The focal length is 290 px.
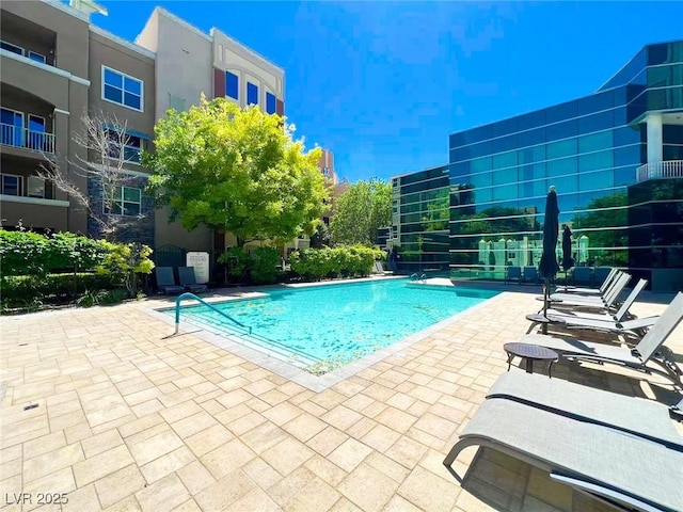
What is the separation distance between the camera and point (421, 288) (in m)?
17.2

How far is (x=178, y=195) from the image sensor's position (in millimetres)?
14547

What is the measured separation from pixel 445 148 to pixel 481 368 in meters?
24.1

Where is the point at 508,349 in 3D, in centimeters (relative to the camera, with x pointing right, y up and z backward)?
(216, -121, -380)

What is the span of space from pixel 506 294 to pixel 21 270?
17.4 meters

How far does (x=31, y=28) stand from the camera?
13.3 m

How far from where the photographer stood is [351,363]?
4488 mm

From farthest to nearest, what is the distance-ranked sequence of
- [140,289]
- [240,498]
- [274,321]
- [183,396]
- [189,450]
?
[140,289]
[274,321]
[183,396]
[189,450]
[240,498]

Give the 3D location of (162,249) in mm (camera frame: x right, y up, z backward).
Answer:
(-10002, 388, -16422)

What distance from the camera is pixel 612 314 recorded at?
6.61 meters

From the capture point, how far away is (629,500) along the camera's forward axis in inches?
61.5

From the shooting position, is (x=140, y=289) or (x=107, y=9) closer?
(x=140, y=289)

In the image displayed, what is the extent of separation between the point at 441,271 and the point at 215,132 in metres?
21.1

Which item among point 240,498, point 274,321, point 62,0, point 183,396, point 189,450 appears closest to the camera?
point 240,498

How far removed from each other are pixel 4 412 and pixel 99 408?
3.08 ft

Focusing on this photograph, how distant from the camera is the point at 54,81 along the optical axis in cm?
1346

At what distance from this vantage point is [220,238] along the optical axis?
18812 millimetres

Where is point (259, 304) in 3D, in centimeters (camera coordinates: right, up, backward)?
(-308, -183, -1105)

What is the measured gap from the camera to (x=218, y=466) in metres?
2.36

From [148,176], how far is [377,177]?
1201 inches

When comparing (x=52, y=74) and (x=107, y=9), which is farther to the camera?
(x=107, y=9)

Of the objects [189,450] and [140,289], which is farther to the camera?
[140,289]

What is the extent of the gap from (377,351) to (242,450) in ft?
9.51
